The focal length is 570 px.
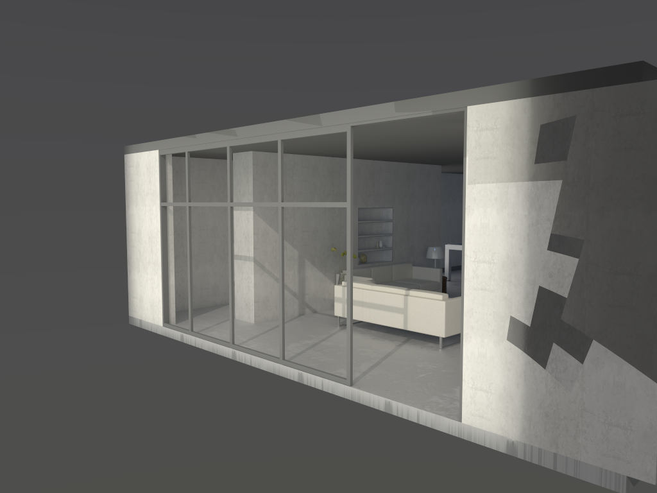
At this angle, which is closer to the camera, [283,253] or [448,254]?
[283,253]

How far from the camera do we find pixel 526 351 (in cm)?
414

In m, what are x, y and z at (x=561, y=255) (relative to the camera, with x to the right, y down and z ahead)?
(1.60, 0.06, 3.91)

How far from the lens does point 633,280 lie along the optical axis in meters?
3.59

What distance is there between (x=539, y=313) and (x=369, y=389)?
194 centimetres

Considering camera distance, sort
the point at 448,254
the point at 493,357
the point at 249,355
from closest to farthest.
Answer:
the point at 493,357
the point at 249,355
the point at 448,254

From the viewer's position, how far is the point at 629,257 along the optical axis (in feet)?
11.8

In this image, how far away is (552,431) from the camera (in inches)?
159

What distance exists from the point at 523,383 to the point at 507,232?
1110 mm

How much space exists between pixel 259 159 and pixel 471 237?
4.53m

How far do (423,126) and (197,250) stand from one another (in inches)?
204

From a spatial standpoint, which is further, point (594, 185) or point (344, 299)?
point (344, 299)

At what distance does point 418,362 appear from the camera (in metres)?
6.30

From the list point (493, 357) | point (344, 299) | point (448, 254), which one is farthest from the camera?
point (448, 254)

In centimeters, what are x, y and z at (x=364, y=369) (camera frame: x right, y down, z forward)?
(38, 130, 603)

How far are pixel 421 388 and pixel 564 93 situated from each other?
2948mm

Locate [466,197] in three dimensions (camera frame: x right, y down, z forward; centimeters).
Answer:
(108, -38, 443)

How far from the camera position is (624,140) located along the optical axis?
3580 millimetres

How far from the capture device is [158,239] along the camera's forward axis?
8.10 metres

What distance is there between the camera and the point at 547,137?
3.94 meters

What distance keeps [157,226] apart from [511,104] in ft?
18.1

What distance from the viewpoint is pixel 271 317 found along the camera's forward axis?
8556mm

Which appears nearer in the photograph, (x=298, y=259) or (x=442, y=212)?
(x=298, y=259)
